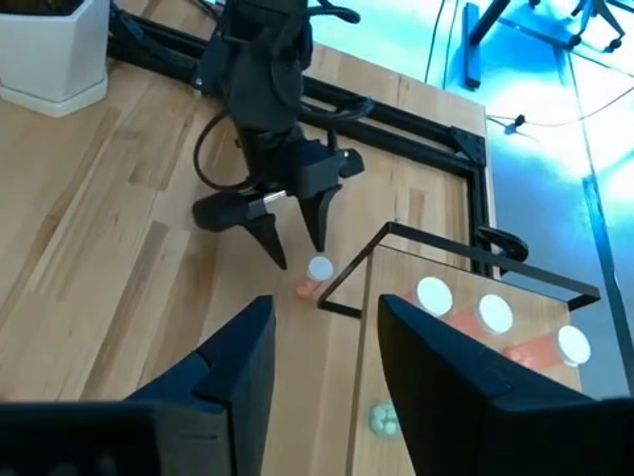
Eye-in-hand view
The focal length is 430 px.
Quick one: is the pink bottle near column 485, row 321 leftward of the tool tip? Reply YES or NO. NO
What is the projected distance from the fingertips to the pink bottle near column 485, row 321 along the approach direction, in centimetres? 15.5 cm
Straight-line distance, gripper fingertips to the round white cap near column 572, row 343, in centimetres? 27.4 cm
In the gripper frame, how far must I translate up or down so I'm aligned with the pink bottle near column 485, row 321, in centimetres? down by 9.9 cm
